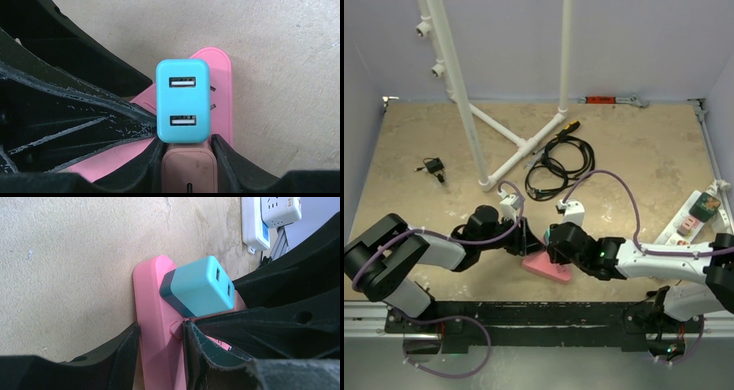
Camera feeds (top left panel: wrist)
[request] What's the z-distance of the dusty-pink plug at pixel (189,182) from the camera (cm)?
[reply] Close to 11.2 centimetres.
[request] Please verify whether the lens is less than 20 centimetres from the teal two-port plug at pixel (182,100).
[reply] yep
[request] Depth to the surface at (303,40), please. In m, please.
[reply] Depth: 0.159 metres.
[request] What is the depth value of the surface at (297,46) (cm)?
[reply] 16.0 centimetres.
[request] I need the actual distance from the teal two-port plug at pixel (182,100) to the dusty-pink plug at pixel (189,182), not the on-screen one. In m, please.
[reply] Approximately 0.039 metres.
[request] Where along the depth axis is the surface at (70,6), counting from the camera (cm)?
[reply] It's about 22.4 centimetres away.
